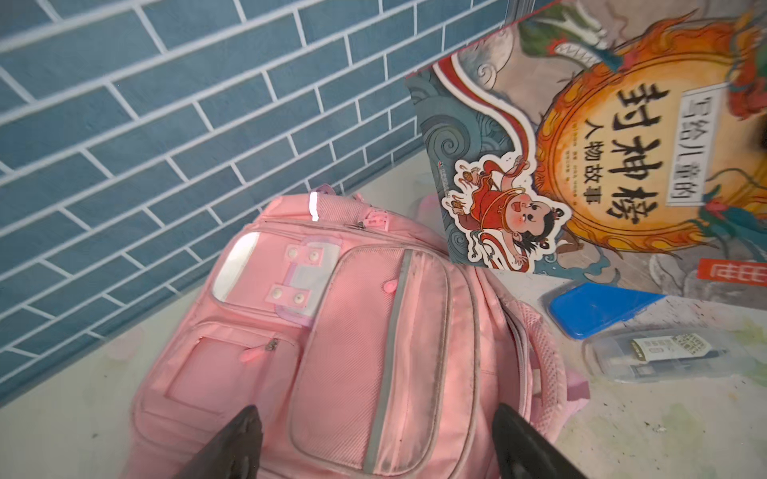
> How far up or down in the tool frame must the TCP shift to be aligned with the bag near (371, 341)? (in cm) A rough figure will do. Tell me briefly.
Move 12 centimeters down.
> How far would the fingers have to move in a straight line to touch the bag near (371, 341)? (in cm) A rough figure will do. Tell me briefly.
Something like 20 centimeters.
